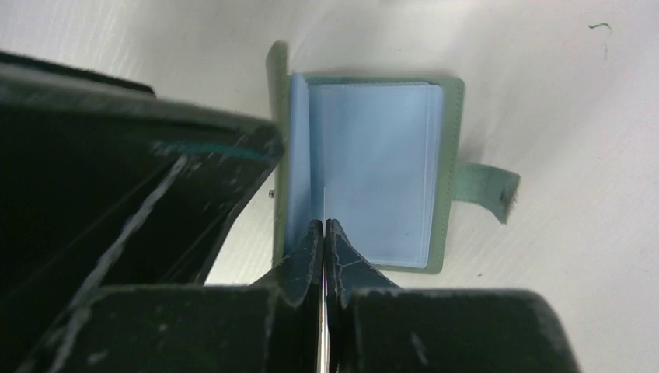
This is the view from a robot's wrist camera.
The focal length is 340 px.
[request] Give the depth of the point at (579,340) relative to the camera.
a) 0.357 meters
b) 0.643 meters
c) 0.198 meters
[reply] c
[request] Pick the farther one: the point at (388,15) or the point at (216,346).
a) the point at (388,15)
b) the point at (216,346)
[reply] a
[request] Say which is more distant from the camera: the point at (105,280) or the point at (524,96).
a) the point at (524,96)
b) the point at (105,280)
[reply] a
[request] How much distance separates the camera from the point at (587,322)?
a) 0.397 meters
b) 0.047 meters
c) 0.096 meters
d) 0.195 meters
[reply] d
[request] what depth is the point at (367,158) at
a) 0.088 meters
b) 0.127 meters
c) 0.061 meters
d) 0.182 meters
[reply] d
